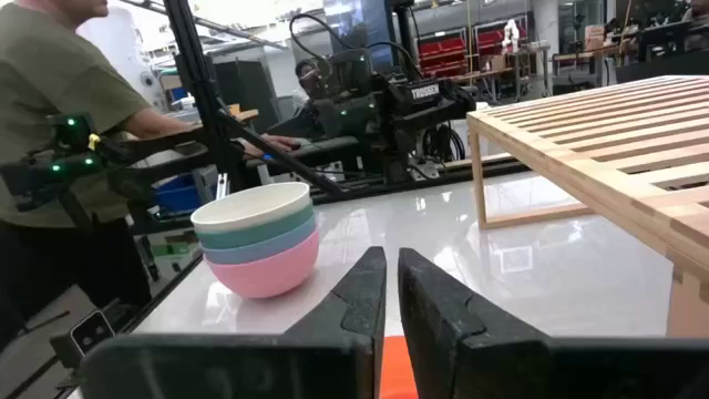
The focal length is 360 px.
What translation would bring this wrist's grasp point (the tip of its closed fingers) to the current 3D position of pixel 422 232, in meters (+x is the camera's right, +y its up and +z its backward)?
(0.091, -0.029, -0.455)

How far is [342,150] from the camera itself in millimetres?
1094

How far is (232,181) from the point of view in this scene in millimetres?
800

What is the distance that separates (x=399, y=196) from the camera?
2.407 feet

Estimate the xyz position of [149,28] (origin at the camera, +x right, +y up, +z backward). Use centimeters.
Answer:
(-229.1, 190.0, -390.2)

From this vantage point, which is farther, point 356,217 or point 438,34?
point 438,34

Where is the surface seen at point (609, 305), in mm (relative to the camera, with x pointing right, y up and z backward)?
(239, -98, -337)

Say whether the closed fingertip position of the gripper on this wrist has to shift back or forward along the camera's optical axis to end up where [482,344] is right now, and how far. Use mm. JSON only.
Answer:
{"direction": "back", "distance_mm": 51}

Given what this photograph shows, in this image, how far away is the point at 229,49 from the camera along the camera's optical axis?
4107 mm

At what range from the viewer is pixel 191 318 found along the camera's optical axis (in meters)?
0.46

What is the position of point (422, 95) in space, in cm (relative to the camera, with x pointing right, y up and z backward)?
(13.7, 22.3, -75.9)

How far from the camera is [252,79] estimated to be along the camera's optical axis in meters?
4.00

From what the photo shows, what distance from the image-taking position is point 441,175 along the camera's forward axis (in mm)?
774

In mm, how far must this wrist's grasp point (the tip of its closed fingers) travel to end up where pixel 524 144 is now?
214

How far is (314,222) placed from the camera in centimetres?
45.2

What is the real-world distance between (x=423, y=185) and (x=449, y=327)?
0.71 m

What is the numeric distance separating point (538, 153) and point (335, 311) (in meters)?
0.23

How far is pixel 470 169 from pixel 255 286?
0.55 meters

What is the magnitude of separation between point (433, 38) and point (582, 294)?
4724 mm

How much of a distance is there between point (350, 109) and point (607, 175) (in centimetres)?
50.9

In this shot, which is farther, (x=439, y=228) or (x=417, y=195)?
(x=417, y=195)

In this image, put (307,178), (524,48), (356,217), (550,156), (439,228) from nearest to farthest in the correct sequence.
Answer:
(550,156) < (439,228) < (356,217) < (307,178) < (524,48)

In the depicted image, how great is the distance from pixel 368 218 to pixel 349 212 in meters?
0.06

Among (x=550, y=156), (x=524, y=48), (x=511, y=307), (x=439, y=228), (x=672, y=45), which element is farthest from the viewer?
(x=524, y=48)

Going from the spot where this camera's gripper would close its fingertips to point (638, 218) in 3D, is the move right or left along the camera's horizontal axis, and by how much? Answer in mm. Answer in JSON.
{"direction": "right", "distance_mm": 110}

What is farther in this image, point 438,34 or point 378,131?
point 438,34

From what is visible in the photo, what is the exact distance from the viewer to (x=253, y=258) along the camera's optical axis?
402 mm
